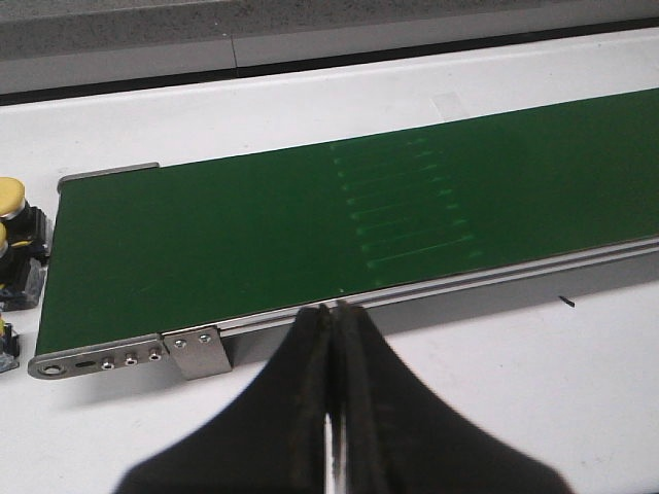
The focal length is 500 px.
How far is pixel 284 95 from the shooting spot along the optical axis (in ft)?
1.873

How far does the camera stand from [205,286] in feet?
1.106

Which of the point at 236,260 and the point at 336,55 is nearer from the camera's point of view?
the point at 236,260

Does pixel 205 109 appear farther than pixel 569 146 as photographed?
Yes

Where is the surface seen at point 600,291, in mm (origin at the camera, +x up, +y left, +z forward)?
(-54, -217, 409)

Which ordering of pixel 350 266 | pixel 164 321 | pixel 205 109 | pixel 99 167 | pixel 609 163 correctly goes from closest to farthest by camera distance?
pixel 164 321
pixel 350 266
pixel 609 163
pixel 99 167
pixel 205 109

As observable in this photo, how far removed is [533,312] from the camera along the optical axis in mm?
399

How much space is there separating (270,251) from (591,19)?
1.724ft

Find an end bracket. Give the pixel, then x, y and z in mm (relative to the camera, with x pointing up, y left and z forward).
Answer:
(197, 351), at (-84, 88, 335)

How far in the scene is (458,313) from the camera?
15.73 inches

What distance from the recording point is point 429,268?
343mm

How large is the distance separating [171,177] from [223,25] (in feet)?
0.723

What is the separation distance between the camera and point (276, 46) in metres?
0.573

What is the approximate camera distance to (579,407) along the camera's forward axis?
0.353m

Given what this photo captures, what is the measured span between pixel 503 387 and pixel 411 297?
95 millimetres

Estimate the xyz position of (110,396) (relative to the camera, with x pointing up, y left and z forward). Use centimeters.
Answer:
(-12.3, 15.6, 36.1)

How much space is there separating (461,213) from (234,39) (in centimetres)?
33.4

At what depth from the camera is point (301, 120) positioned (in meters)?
0.544
